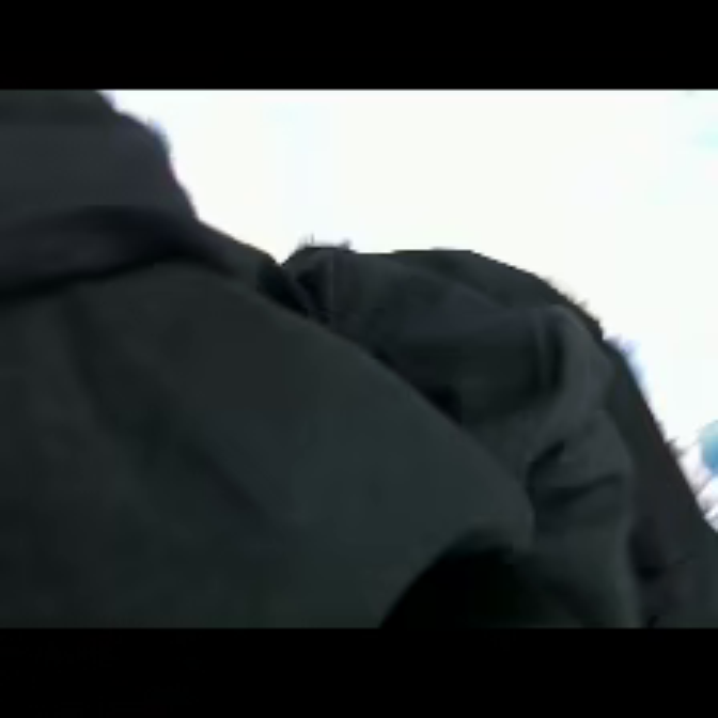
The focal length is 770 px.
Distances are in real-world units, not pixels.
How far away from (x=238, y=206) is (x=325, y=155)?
7.1cm

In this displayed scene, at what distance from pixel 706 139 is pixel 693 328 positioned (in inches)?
5.77

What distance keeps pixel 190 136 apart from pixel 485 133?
206 millimetres

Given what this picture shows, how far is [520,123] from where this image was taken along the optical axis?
55.1cm

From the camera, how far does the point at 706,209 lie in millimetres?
547

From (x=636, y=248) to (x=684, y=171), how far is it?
0.072 m

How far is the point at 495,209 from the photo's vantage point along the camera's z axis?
533 mm

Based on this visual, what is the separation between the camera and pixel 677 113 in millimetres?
561

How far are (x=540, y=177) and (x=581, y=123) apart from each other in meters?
0.056

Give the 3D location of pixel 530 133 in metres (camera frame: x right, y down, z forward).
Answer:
(0.140, -0.171, 0.550)

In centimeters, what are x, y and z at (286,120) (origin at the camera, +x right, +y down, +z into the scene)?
(-3.3, -17.4, 53.4)

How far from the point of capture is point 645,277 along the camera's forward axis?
0.532 meters

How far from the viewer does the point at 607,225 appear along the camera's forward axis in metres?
0.537

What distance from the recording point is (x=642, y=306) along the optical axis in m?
0.525

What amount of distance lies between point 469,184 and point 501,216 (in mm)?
32

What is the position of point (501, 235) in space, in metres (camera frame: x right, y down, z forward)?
(0.114, -0.093, 0.529)

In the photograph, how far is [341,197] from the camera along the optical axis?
0.526 metres

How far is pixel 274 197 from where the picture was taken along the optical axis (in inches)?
20.53
